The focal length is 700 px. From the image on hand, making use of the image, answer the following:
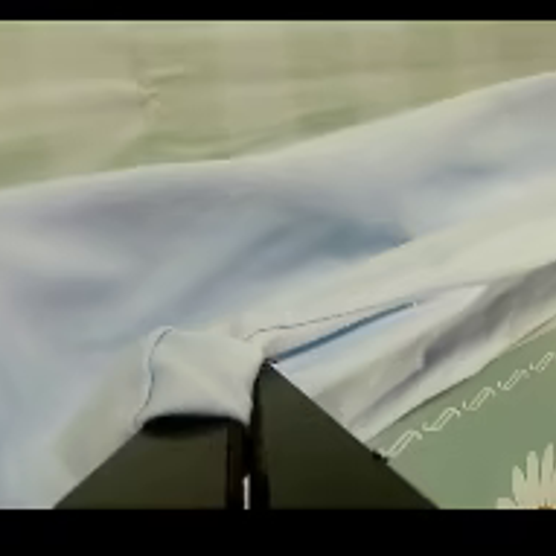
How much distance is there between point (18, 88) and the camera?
0.781ft

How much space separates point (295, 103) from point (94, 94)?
0.096 metres

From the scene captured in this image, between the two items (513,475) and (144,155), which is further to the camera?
(513,475)

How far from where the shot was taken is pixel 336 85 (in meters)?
0.328

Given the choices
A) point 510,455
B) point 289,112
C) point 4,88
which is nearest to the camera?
point 4,88

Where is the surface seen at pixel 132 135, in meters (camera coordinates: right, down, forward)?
(-0.056, -0.055, 0.265)

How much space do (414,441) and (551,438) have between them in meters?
0.135

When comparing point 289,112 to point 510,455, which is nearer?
point 289,112

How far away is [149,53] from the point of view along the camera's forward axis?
0.879 feet

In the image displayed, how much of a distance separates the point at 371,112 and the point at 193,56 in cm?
10.2

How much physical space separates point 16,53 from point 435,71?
0.221m

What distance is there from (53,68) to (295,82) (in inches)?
4.39

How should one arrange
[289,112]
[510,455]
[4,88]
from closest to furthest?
[4,88] < [289,112] < [510,455]

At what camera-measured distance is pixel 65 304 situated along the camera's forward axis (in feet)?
0.824

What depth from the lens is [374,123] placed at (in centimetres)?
33.5

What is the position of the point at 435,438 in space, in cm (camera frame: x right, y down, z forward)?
(8.6, 8.8, 38.8)

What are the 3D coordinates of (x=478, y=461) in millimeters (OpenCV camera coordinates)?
(118, 108, 414)

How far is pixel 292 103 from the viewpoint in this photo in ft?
1.025

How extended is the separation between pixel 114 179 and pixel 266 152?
0.073 metres

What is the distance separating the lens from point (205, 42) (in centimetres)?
28.3

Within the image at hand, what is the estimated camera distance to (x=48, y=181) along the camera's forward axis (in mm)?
246

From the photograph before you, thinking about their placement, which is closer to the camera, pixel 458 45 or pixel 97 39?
pixel 97 39

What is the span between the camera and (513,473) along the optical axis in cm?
43.7
